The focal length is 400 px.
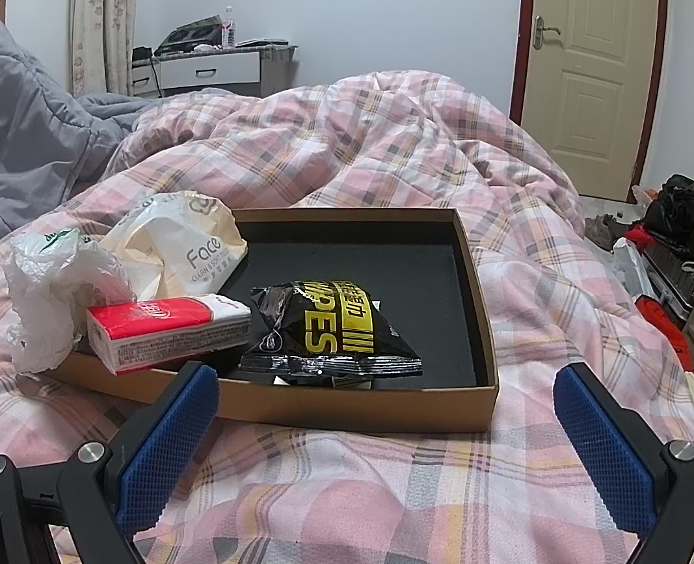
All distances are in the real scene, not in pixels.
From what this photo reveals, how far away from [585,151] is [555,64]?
55.7cm

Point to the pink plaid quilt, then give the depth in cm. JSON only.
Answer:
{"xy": [386, 511], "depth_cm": 13.3}

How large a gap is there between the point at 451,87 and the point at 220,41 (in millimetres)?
1645

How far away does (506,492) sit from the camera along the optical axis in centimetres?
14.5

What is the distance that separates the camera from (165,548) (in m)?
0.14

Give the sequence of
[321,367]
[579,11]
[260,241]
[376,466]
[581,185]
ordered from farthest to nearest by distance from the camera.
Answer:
[581,185]
[579,11]
[260,241]
[321,367]
[376,466]

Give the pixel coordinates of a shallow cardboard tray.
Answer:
[479, 343]

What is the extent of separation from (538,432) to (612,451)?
12.1 centimetres

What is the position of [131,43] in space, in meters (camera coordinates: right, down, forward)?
(-1.183, -1.224, 1.629)

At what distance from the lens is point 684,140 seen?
144.5 cm

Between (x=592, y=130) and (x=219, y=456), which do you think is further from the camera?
(x=592, y=130)

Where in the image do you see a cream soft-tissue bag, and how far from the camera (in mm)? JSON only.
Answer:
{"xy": [178, 239], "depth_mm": 298}

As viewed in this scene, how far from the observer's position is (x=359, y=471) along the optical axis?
15.7cm

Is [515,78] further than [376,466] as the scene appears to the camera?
Yes

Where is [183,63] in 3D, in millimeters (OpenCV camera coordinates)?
(-846, -1065, 1668)

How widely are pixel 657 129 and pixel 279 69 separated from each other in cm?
219.9

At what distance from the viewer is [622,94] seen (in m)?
1.71

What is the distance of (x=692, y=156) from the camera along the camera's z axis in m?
1.39

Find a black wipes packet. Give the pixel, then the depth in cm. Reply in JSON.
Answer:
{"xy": [330, 333], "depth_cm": 18.4}

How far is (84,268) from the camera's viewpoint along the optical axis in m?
0.19

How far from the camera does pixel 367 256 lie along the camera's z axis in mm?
359
